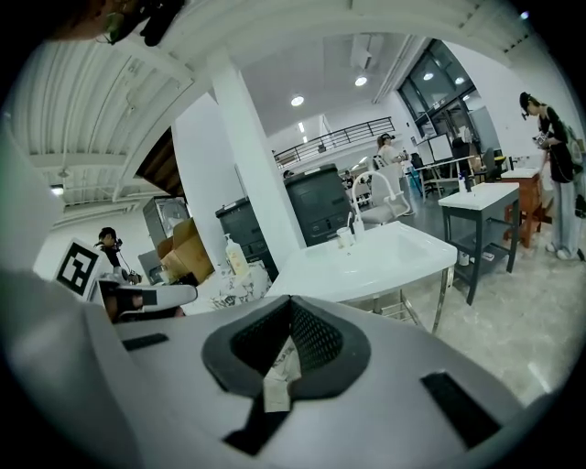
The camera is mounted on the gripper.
Compute the depth of the spot at (235, 255) in camera coordinates.
Answer: about 90 centimeters
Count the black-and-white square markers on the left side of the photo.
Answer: There is one black-and-white square marker on the left.
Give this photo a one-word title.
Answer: Workshop
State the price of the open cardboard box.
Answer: Can't tell from the photo.
Find the depth of the spot at (357, 223).
Answer: about 71 centimeters
Which is further off, the spot at (342, 237) or pixel (286, 298)?
Answer: the spot at (342, 237)
How much distance lies between the spot at (342, 237) and the white sink table at (394, 256), point to point?
Answer: about 30 centimeters
